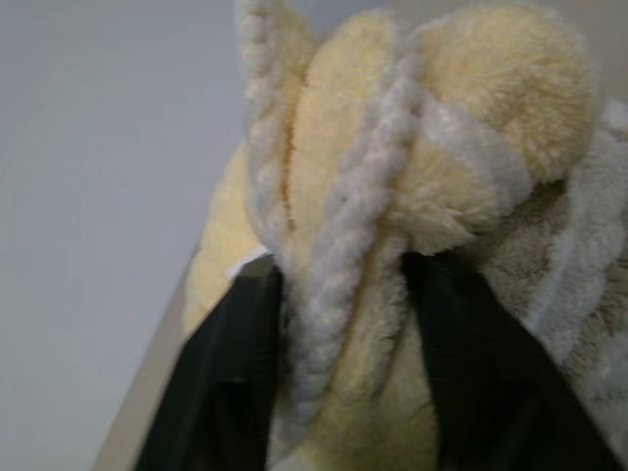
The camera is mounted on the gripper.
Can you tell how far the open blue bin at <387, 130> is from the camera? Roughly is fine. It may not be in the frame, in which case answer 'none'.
none
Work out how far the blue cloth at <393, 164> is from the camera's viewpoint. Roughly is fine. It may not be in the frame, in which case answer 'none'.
none
